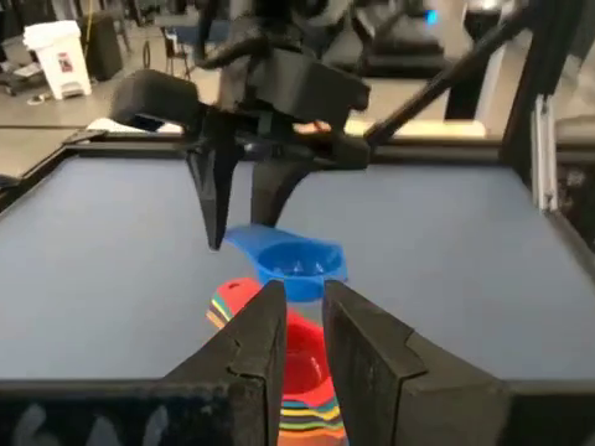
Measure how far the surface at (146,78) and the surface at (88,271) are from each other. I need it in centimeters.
29.9 cm

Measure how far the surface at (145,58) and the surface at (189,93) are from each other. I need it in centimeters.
518.6 cm

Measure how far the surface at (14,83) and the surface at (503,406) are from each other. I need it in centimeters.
525.8 cm

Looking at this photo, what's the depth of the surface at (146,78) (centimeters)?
21.8 cm

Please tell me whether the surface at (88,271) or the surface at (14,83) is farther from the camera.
the surface at (14,83)

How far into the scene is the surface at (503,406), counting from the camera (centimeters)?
3.7 cm

